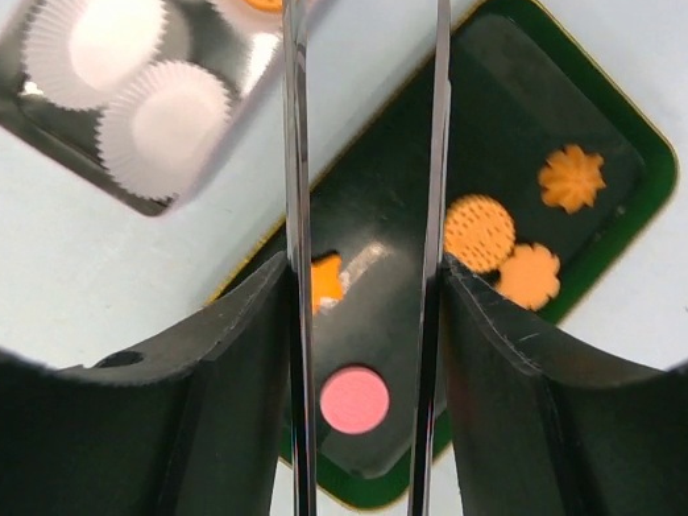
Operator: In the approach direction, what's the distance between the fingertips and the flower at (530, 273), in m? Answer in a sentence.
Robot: Projected onto the approach axis, the distance from the fingertips to the flower at (530, 273) comes to 0.093 m.
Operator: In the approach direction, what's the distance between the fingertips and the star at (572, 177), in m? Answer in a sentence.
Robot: Projected onto the approach axis, the distance from the fingertips to the star at (572, 177) comes to 0.140 m.
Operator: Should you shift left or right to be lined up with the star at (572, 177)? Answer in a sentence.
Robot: To reach the star at (572, 177), the hand has to go right.
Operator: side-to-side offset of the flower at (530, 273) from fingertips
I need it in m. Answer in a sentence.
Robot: Laterally, the flower at (530, 273) lies away from the gripper tips by 0.106 m to the right.
